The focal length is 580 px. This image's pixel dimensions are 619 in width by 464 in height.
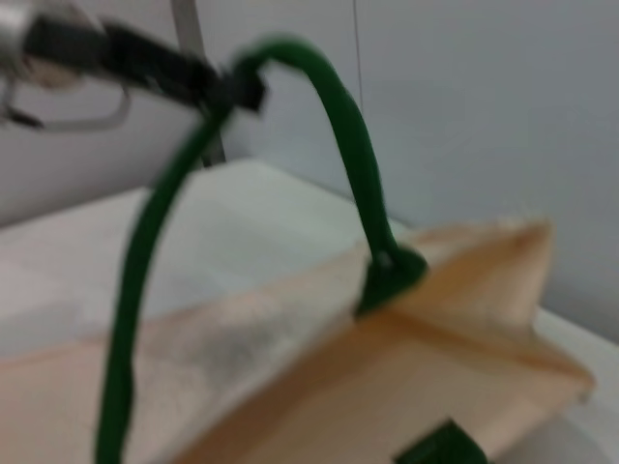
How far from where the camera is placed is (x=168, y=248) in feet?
1.981

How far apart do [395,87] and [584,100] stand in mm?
186

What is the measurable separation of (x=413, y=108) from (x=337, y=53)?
0.121 metres

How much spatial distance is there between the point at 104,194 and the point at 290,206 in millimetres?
298

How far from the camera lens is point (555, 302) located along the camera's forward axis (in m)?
0.496

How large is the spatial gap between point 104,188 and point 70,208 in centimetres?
5.3

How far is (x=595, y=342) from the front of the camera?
1.429 ft

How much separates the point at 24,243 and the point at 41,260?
7.0cm

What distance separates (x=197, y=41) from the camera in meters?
0.845

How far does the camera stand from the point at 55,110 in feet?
2.465

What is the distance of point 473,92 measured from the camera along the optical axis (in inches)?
19.19

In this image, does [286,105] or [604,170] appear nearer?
[604,170]

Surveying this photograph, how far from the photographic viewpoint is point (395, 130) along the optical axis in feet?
1.890

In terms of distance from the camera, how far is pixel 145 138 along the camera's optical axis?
0.828 meters

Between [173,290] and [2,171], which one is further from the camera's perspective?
[2,171]

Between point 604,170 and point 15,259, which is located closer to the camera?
point 604,170

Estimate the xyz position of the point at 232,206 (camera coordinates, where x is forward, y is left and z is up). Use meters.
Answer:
(0.694, 0.099, 0.032)

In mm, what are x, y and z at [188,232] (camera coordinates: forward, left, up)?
(636, 139, 1)

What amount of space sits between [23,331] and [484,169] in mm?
408

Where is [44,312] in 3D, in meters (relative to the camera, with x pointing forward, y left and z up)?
(0.509, 0.234, -0.068)

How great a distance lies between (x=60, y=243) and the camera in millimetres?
653
